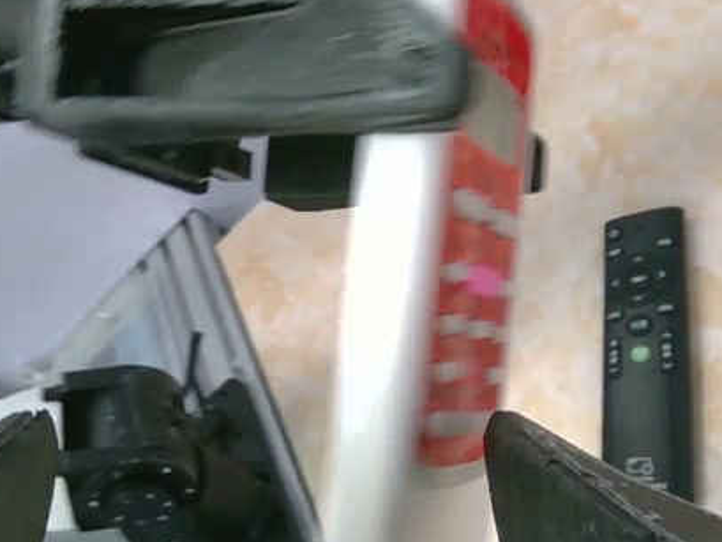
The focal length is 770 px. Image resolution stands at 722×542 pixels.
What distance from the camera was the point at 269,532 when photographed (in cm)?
46.0

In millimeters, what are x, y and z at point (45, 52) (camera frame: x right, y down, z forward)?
(-62, -43, 148)

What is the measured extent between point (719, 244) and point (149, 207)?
1.550ft

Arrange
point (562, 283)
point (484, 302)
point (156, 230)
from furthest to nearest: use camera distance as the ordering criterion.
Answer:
1. point (156, 230)
2. point (562, 283)
3. point (484, 302)

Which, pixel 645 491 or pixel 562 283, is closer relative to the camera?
pixel 645 491

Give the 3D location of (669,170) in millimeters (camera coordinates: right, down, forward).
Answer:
(162, -52, 426)

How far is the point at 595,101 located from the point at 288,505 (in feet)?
1.009

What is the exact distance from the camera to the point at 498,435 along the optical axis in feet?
0.463

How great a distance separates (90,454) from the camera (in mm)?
368

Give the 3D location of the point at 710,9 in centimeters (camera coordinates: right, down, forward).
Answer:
(19.5, -14.6, 45.9)

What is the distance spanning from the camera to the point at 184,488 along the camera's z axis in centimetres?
39.4

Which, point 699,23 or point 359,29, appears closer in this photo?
point 359,29

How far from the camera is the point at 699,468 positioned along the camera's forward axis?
13.58 inches

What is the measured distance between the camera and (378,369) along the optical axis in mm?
138

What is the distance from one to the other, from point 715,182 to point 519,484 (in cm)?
32.7

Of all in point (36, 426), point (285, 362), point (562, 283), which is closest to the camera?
point (36, 426)

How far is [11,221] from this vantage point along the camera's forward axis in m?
0.638

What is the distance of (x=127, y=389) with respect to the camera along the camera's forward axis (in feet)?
1.315

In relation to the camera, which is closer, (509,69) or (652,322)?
(509,69)

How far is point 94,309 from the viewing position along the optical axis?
0.727 m

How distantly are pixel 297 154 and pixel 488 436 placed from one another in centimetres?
9.9

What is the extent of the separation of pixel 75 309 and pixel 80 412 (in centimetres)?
35.9

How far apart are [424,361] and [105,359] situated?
594 millimetres
